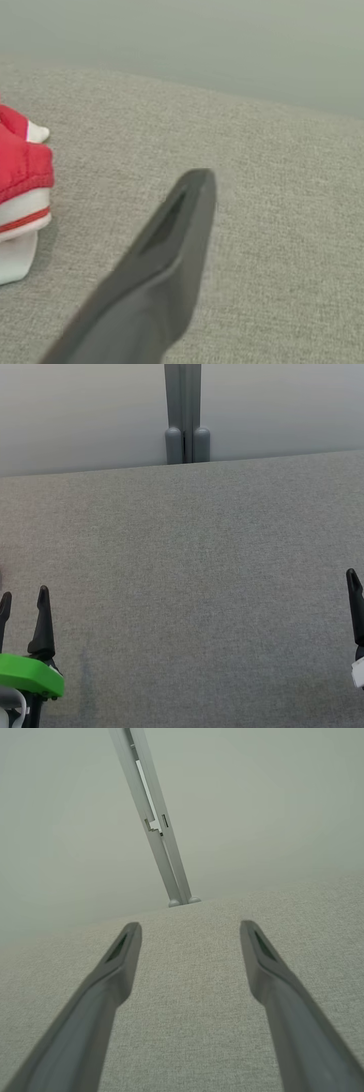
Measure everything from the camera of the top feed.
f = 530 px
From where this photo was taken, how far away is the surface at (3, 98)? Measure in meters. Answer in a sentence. The distance from the camera to the surface at (3, 98) is 0.383 m.
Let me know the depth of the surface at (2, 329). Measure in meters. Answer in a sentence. From the lens, the surface at (2, 329) is about 0.236 m away.
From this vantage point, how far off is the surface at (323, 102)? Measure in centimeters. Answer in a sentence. The camera is separated from the surface at (323, 102) by 72.9 cm.
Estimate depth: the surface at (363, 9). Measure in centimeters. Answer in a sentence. Along the camera's viewing axis, the surface at (363, 9) is 64.3 cm out.
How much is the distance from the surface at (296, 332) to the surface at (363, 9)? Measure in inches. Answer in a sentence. A straight line from the surface at (296, 332) to the surface at (363, 9) would be 21.1 in long.
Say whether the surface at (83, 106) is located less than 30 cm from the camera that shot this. No.
